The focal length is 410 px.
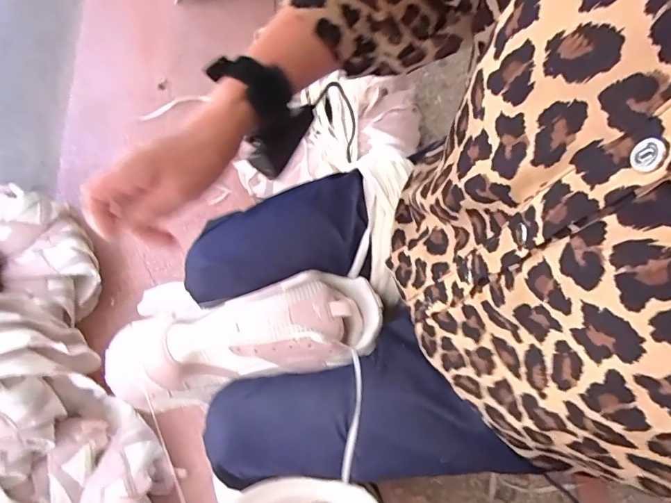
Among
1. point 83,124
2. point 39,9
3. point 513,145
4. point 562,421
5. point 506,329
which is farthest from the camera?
point 39,9

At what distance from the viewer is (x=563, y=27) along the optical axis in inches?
7.00

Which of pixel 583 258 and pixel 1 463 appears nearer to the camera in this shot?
pixel 583 258

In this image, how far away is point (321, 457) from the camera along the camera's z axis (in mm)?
386

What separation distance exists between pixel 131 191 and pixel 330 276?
23.7 cm

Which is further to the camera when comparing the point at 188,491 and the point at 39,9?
the point at 39,9

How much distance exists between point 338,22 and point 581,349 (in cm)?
26.6

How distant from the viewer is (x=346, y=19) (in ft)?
0.99

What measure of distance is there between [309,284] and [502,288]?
0.23 meters

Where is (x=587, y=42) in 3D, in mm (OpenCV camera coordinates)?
(102, -84, 166)

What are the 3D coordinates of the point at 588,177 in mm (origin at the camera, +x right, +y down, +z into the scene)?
(108, -31, 175)

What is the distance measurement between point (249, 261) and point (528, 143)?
31.3 cm

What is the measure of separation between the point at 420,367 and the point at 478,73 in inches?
10.26

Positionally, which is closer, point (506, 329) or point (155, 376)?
point (506, 329)

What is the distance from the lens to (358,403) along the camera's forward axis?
38.1 centimetres

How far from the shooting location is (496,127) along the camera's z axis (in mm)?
219

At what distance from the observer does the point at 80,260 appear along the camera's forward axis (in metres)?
0.77

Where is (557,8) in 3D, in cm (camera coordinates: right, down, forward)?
(9.8, -10.7, 18.2)

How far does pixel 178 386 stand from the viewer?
0.41 m

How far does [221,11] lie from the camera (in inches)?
44.78

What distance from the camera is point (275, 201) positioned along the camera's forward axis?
0.47 meters

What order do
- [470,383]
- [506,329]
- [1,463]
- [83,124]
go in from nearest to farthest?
[506,329], [470,383], [1,463], [83,124]

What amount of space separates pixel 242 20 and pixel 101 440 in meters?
1.06
